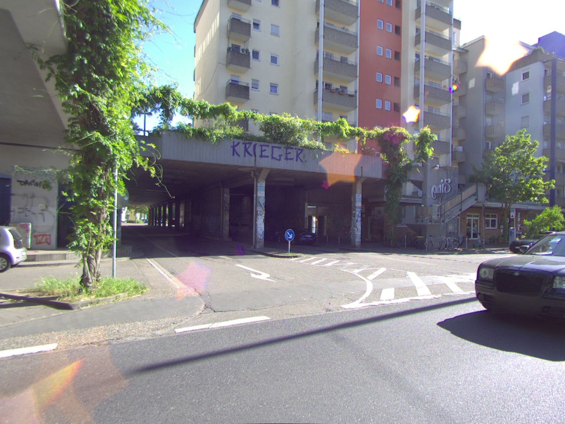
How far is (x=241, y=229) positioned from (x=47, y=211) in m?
26.2

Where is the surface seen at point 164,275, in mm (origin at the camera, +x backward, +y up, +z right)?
(-10318, -1802, -3512)

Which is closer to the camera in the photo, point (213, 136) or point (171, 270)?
point (171, 270)

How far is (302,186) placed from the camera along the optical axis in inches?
1272

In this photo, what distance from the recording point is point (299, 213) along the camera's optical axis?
32.7 metres

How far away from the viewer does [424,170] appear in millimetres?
26573

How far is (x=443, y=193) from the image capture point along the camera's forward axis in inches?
1082

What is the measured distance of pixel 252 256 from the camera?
16541 millimetres

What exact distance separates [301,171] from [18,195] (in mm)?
15873

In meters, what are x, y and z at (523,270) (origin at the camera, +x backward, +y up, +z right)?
(-5.56, -0.90, 3.87)

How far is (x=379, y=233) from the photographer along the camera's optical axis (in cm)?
3058

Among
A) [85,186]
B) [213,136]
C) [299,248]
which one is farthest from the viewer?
[299,248]

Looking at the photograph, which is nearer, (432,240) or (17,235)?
(17,235)

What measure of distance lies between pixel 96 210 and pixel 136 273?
361cm

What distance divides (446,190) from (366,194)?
22.5 feet

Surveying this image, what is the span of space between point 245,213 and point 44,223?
3069cm

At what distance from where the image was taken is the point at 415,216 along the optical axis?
25.2 m

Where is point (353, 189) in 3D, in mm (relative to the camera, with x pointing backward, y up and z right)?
(-25538, 1610, 5239)

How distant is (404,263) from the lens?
1402 cm

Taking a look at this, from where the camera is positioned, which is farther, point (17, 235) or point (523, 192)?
point (523, 192)

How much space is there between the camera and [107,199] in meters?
7.89

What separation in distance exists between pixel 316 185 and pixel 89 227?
79.4 feet

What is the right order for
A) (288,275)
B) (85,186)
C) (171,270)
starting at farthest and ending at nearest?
1. (171,270)
2. (288,275)
3. (85,186)
